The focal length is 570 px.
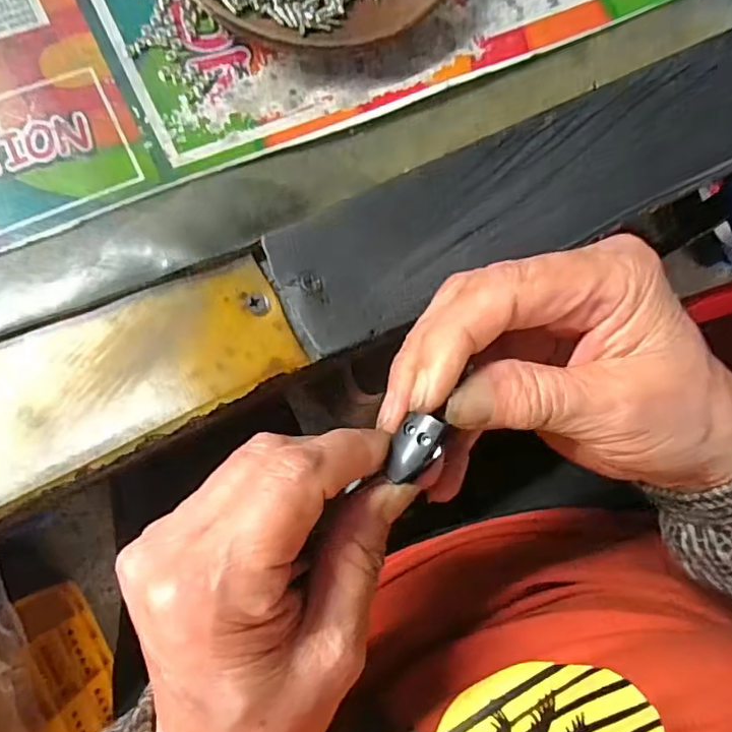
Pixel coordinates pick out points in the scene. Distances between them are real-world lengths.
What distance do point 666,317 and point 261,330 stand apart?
0.438ft

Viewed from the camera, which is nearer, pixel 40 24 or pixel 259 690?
pixel 259 690

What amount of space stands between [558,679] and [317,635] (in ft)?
0.32

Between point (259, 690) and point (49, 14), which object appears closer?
point (259, 690)

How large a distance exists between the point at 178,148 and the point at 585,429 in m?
0.17

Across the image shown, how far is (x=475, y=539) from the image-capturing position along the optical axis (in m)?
0.31

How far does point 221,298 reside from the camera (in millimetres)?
211

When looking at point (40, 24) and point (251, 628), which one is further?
point (40, 24)

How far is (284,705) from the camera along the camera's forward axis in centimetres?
14.0

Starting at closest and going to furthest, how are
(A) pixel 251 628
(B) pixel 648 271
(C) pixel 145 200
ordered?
(A) pixel 251 628, (B) pixel 648 271, (C) pixel 145 200

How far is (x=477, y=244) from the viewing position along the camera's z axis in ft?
0.73

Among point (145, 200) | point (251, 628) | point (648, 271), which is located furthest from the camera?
point (145, 200)

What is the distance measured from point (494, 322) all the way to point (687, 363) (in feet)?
0.20

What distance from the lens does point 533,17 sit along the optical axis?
0.25m

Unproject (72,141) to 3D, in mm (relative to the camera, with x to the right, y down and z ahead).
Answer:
(-104, -77, 215)

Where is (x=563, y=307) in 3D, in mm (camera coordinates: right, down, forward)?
(57, -16, 168)

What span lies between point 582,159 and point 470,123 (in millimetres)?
46

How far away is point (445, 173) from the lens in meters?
0.22

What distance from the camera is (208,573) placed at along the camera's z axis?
13.1cm

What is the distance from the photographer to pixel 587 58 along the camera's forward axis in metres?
0.25

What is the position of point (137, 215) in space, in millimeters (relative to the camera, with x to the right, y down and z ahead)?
(-79, -51, 208)

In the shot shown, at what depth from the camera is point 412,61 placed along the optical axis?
0.24 metres

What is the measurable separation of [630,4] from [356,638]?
0.892 ft
